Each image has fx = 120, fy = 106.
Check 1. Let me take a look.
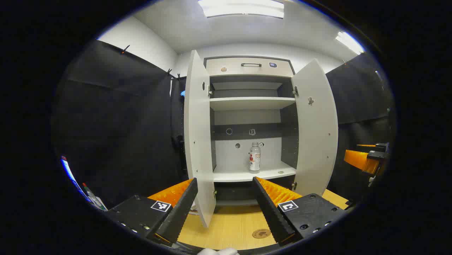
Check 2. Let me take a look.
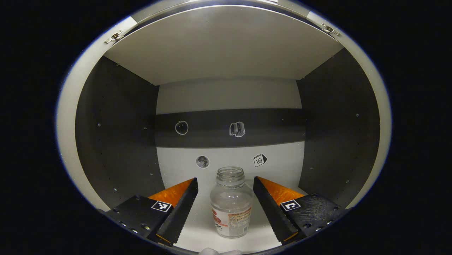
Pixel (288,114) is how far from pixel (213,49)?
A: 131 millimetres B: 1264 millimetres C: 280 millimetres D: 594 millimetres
C
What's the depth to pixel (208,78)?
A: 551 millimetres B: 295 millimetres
B
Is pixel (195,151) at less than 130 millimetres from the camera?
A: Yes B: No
B
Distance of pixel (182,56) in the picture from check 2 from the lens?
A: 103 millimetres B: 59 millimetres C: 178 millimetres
C
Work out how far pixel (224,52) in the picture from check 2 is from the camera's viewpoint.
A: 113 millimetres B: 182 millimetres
B
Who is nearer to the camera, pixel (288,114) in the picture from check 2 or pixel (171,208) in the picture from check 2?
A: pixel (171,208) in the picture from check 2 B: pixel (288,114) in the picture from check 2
A
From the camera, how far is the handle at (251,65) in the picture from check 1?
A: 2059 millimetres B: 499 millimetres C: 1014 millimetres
B
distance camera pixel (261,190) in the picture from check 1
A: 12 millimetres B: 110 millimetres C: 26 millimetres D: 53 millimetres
B
